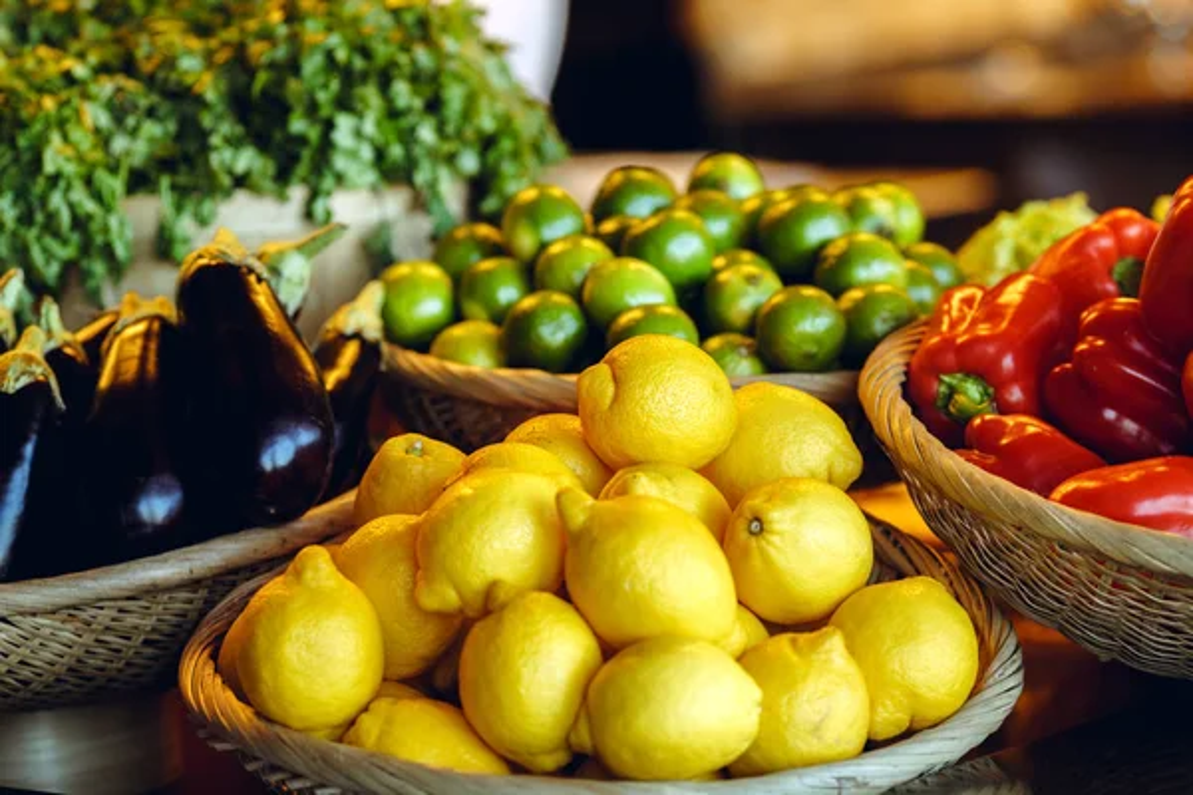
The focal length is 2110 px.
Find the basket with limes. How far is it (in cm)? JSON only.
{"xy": [657, 281], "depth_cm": 129.1}
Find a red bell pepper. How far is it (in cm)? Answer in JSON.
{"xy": [985, 354], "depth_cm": 113.3}
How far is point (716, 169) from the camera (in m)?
1.48
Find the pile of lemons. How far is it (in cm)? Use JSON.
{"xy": [613, 593], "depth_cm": 89.0}
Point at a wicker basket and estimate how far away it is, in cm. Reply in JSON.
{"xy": [539, 392], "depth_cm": 120.0}
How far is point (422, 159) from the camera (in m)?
1.44
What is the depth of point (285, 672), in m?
0.90
